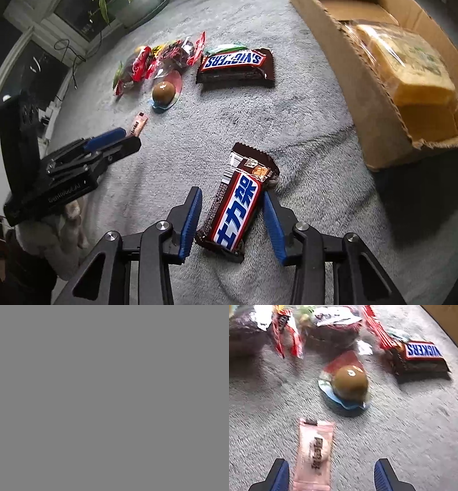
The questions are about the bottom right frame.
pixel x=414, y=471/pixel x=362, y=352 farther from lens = pixel x=362, y=352
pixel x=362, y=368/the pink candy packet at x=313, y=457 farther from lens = pixel x=362, y=368
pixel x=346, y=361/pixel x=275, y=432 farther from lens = pixel x=346, y=361
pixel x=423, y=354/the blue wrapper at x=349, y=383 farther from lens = pixel x=423, y=354
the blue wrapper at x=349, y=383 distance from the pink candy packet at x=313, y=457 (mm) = 55
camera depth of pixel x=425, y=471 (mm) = 150
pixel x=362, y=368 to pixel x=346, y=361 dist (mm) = 15
